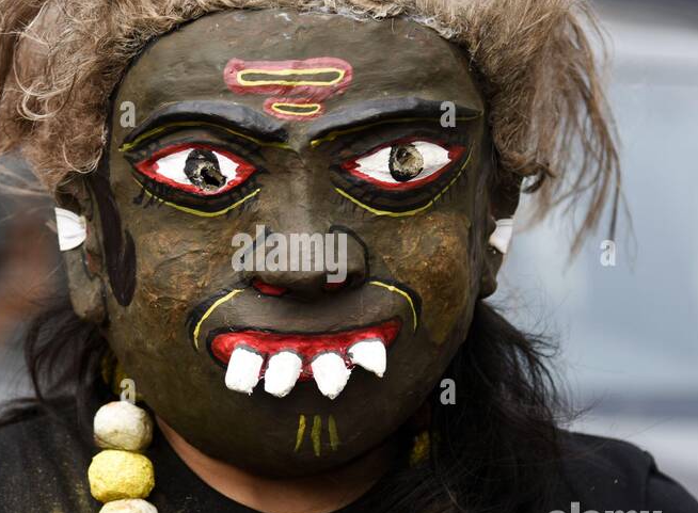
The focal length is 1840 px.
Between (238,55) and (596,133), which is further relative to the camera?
(596,133)

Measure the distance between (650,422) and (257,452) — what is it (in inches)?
62.9

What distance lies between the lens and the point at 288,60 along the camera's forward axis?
209 cm

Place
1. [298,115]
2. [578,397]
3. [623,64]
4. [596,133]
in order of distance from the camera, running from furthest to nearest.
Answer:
[623,64] > [578,397] > [596,133] > [298,115]

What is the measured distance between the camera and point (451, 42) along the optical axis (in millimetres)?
2196

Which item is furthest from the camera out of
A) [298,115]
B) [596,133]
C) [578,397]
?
[578,397]

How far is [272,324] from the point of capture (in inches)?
80.5

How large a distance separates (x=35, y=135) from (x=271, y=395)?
0.51 m

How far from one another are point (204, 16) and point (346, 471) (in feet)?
1.90

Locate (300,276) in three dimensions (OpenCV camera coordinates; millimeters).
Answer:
(-53, 22, 2017)

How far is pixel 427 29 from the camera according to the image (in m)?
2.17

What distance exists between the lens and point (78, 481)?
2.28m

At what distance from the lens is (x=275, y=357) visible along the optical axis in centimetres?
204

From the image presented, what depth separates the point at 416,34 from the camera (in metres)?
2.15

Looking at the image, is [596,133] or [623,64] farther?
[623,64]

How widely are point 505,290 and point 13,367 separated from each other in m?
1.08

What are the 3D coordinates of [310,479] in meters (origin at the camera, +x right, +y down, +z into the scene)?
(-0.05, 0.27, 2.23)

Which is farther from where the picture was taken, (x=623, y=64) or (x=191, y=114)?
(x=623, y=64)

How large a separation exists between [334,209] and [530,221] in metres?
0.60

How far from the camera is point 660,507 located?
7.60 ft

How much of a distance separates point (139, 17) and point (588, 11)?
25.3 inches

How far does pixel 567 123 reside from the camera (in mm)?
2497

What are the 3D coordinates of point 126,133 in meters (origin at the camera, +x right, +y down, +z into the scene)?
(-0.26, -0.14, 2.15)
